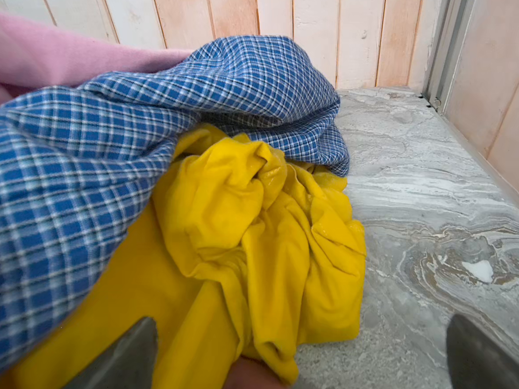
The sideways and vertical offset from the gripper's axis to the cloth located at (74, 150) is eight centimetres to the left and four centimetres up.
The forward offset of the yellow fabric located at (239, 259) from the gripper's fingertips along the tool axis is five centimetres.
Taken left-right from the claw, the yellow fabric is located three centimetres to the left.
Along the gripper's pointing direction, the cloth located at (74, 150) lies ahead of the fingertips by four centimetres.
